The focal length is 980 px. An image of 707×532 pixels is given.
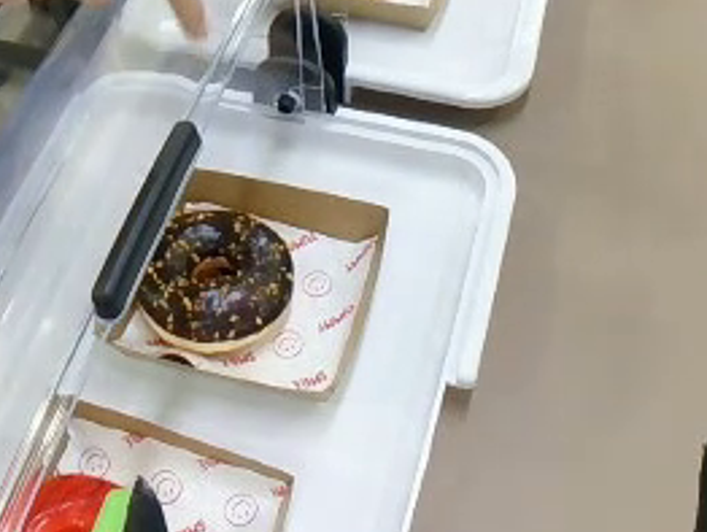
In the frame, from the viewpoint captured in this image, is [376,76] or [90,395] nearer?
[90,395]

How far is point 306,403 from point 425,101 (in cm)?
23.0

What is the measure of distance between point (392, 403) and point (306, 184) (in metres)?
0.160

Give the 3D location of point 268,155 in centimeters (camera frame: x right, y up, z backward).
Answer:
(-5.6, 7.2, -63.5)

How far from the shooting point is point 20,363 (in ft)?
1.198

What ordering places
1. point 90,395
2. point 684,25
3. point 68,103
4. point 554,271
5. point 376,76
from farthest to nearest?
point 684,25, point 376,76, point 554,271, point 90,395, point 68,103

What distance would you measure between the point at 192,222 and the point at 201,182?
36mm

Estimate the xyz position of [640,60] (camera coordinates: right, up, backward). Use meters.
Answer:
(0.218, 0.153, -0.705)

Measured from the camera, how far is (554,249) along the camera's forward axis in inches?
23.98

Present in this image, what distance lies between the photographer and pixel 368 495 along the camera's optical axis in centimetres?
51.2

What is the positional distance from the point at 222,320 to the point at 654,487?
25.9cm

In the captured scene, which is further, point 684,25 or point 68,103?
point 684,25

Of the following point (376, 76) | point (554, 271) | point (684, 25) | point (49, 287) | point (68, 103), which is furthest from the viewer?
point (684, 25)

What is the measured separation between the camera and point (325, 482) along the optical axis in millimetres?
515

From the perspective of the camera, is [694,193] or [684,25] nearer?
[694,193]

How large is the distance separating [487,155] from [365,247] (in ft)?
0.325

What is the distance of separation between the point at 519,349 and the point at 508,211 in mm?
85

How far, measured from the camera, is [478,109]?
2.215 feet

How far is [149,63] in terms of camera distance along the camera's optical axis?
45.7 centimetres

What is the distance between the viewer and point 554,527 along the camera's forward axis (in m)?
0.507

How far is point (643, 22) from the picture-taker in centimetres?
73.1

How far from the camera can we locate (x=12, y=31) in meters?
1.957

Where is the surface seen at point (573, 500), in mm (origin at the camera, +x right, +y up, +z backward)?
(119, -129, -516)
